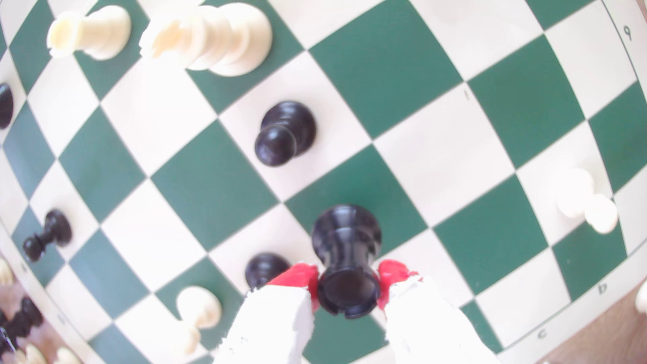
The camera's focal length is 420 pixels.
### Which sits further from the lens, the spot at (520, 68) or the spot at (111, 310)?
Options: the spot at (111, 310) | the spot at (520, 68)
the spot at (111, 310)

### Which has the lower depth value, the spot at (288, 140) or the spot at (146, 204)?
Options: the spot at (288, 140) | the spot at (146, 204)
the spot at (288, 140)

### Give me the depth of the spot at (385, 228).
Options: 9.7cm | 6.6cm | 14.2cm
14.2cm

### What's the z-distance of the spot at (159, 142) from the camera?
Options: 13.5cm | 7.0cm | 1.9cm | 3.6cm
13.5cm

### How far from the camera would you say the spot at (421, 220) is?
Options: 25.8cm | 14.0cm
14.0cm

